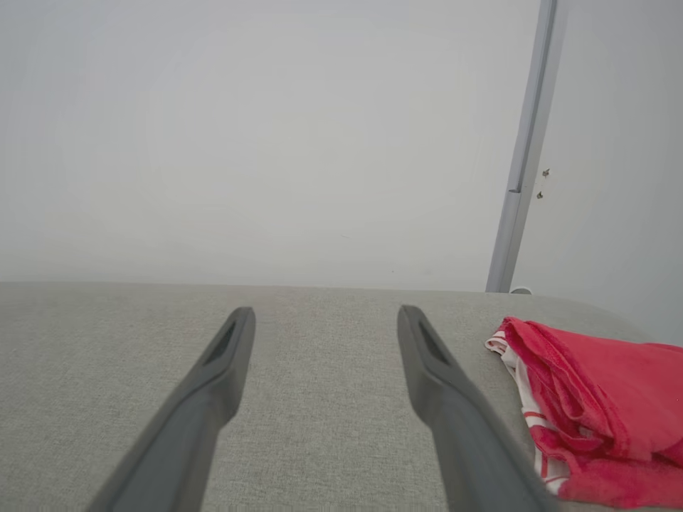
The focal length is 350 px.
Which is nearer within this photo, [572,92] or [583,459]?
[583,459]

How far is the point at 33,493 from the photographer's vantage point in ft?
0.664

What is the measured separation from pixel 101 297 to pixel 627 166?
85.6 centimetres

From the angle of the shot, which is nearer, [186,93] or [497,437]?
[497,437]

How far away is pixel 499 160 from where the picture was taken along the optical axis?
1.931ft

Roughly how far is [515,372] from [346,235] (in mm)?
373

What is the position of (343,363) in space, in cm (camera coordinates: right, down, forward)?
(0.2, 9.7, 31.6)

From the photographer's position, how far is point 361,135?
1.835ft

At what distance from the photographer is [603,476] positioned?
20.8cm

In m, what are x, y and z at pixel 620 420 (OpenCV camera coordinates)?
(0.165, 0.098, 0.214)

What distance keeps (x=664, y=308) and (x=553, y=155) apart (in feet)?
1.456

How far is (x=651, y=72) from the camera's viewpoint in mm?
571

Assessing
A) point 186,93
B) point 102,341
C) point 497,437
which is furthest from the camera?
point 186,93

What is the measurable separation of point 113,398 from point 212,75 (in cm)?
45.7

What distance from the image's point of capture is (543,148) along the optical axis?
61.2cm

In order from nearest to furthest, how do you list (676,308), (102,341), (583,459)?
(583,459) → (102,341) → (676,308)

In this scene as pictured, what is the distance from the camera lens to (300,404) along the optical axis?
0.891 ft

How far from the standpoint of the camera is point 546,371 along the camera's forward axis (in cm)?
26.5

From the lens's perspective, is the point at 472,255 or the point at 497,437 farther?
the point at 472,255

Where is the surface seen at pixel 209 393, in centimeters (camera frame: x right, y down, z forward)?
(-2.8, 3.0, 7.3)

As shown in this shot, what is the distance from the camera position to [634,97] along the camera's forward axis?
0.585 metres

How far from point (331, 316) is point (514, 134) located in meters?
0.432

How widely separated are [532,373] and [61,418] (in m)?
0.365
